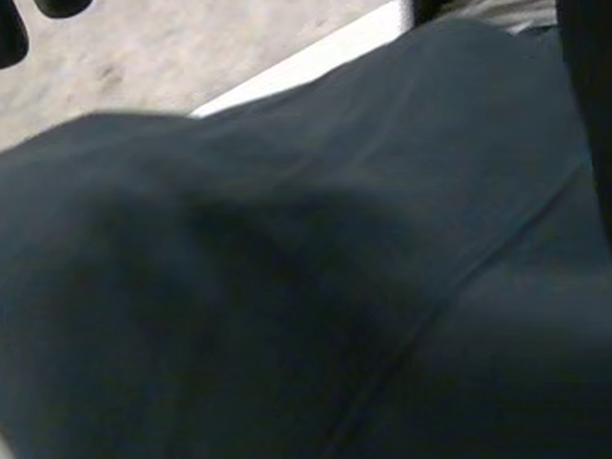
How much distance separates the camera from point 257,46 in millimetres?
813

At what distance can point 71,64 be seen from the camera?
67.9cm

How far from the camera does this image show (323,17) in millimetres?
868

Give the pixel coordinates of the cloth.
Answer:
(290, 388)

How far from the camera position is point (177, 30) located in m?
0.747

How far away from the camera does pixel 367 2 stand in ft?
2.987
